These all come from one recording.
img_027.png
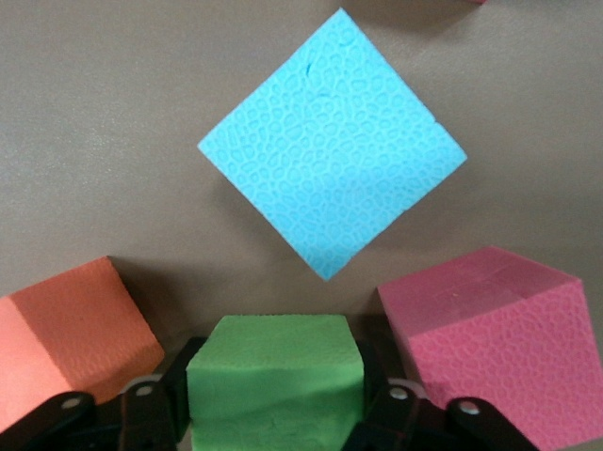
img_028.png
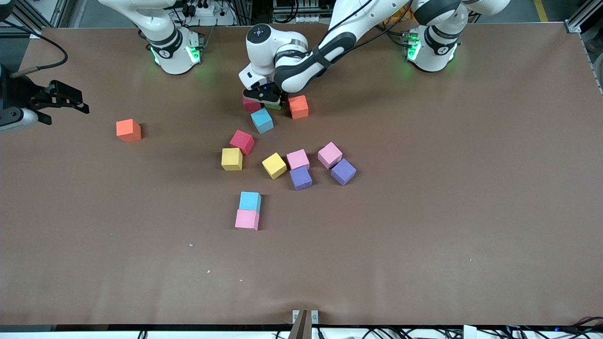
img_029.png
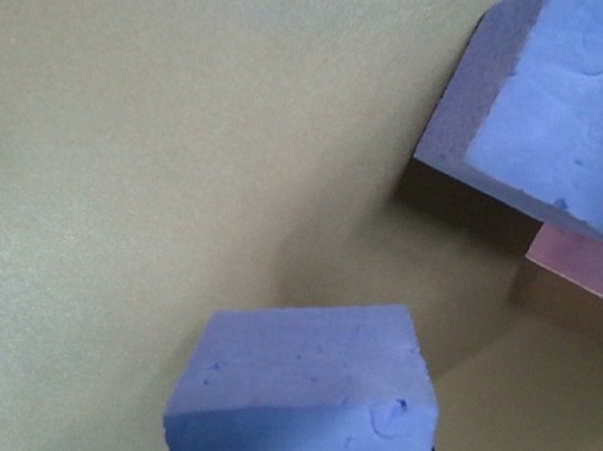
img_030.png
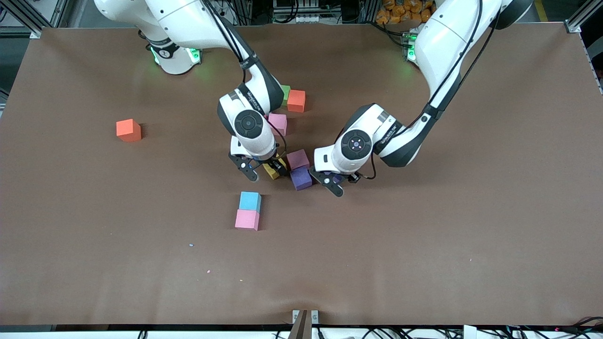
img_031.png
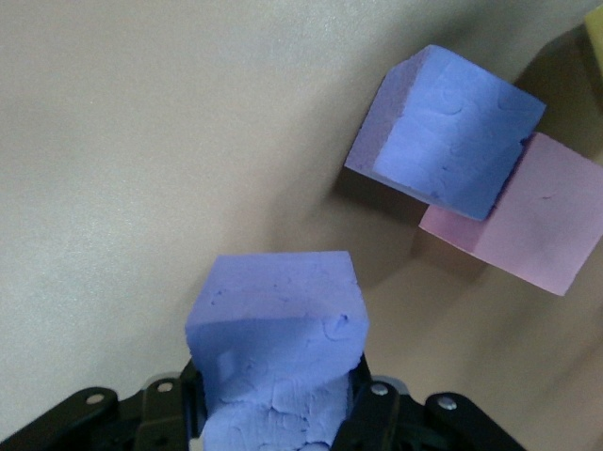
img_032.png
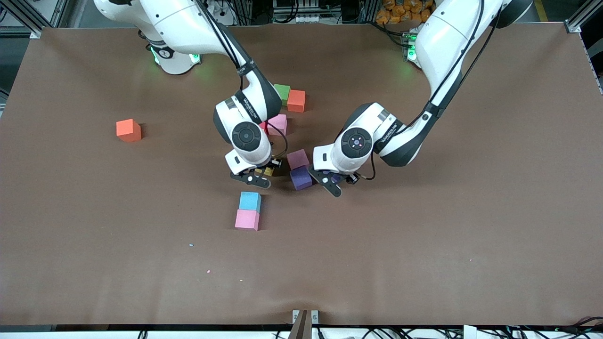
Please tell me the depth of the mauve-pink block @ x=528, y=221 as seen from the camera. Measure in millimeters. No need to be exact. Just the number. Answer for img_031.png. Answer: 172
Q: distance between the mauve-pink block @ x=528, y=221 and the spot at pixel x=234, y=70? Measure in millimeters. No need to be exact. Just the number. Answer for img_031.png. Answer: 167
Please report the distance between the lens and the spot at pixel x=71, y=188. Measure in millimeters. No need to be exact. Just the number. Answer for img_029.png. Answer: 196
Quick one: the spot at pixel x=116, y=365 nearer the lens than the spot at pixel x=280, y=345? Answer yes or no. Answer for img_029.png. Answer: no
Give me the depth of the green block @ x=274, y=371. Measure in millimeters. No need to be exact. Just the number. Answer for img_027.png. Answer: 125
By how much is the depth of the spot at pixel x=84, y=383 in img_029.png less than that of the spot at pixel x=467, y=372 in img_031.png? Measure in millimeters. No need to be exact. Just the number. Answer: 52
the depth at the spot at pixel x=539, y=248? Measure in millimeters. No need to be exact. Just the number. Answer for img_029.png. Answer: 203
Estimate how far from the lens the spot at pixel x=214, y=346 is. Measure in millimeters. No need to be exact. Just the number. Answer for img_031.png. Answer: 121
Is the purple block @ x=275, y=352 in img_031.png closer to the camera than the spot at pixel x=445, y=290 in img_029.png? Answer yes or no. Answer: yes
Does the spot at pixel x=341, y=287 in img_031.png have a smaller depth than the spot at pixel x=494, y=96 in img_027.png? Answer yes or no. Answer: yes
